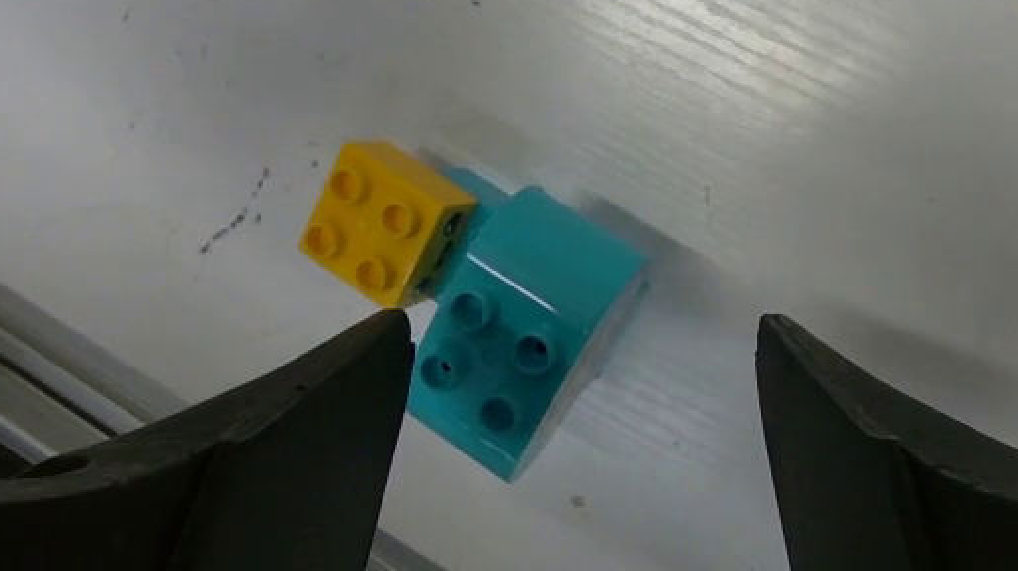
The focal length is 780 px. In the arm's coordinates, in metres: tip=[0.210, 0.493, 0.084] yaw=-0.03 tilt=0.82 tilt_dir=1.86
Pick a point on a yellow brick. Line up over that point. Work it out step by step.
Yellow brick: pixel (380, 224)
Going straight down, the gripper lands at: (592, 325)
Gap right in the image ≈ -0.058 m
Gap up in the image ≈ 0.017 m
Image right, in the arm's axes = (cos(yaw), sin(yaw)) = (cos(-0.03), sin(-0.03)) = (1.000, -0.030)
Image up, in the arm's axes = (-sin(yaw), cos(yaw)) = (0.030, 1.000)
Move = gap right · image right + gap up · image up = -0.058 · (1.000, -0.030) + 0.017 · (0.030, 1.000) = (-0.057, 0.019) m
Goal = tip + move = (0.210, 0.493) + (-0.057, 0.019) = (0.153, 0.512) m
Distance to move = √((-0.057)² + 0.019²) = 0.060 m
Lined up already (within 0.02 m)? 0.060 ≥ 0.02, so no
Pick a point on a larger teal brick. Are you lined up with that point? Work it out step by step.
Larger teal brick: pixel (524, 348)
Going straight down, the gripper lands at: (592, 325)
Gap right in the image ≈ -0.014 m
Gap up in the image ≈ -0.005 m
Image right, in the arm's axes = (cos(yaw), sin(yaw)) = (cos(-0.03), sin(-0.03)) = (1.000, -0.030)
Image up, in the arm's axes = (-sin(yaw), cos(yaw)) = (0.030, 1.000)
Move = gap right · image right + gap up · image up = -0.014 · (1.000, -0.030) + (-0.005) · (0.030, 1.000) = (-0.014, -0.005) m
Goal = tip + move = (0.210, 0.493) + (-0.014, -0.005) = (0.196, 0.488) m
Distance to move = √((-0.014)² + (-0.005)²) = 0.015 m
Lined up (within 0.02 m)? 0.015 < 0.02, so yes
